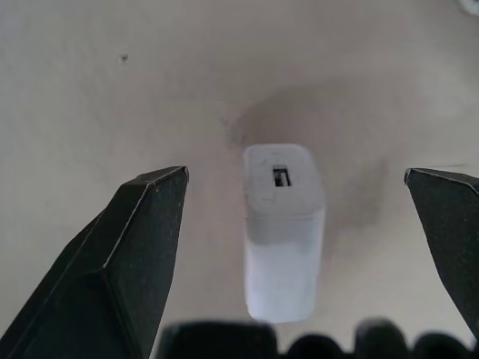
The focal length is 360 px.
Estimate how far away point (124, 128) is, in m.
0.110
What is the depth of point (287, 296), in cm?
10.1
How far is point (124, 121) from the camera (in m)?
0.109
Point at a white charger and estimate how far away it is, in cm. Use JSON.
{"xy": [284, 194], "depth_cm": 9.5}
